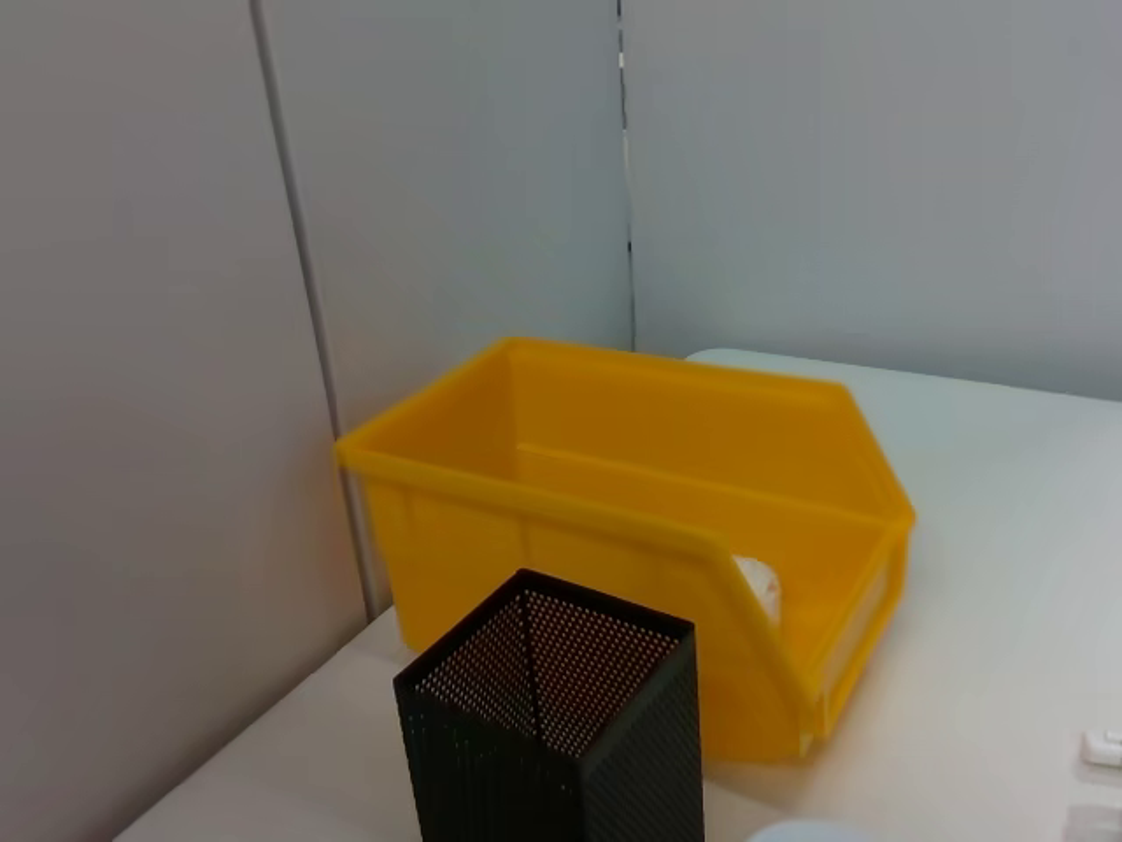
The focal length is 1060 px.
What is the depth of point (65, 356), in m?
0.382
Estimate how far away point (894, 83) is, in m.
0.715
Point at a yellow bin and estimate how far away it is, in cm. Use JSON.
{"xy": [617, 472], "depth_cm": 54.6}
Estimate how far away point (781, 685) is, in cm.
39.1
